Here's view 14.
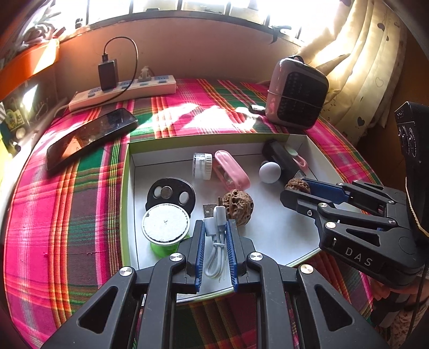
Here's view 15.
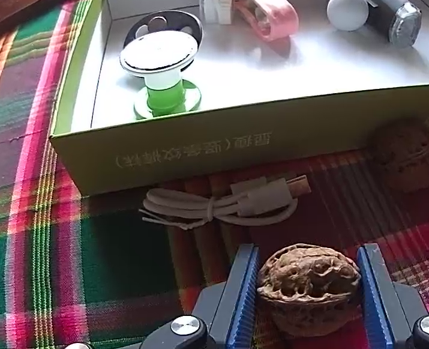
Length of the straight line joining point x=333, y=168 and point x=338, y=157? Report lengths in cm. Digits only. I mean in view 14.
14.3
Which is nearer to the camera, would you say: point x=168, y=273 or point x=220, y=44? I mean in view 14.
point x=168, y=273
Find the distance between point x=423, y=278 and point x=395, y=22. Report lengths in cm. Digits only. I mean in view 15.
14.8
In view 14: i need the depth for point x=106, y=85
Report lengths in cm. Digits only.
25.9
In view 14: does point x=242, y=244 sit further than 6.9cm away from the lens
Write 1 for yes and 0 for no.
1
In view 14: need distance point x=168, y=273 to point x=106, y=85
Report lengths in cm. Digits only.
38.4
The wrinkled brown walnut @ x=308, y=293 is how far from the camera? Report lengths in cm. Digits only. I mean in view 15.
9.9
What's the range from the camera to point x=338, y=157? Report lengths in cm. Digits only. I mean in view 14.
27.2
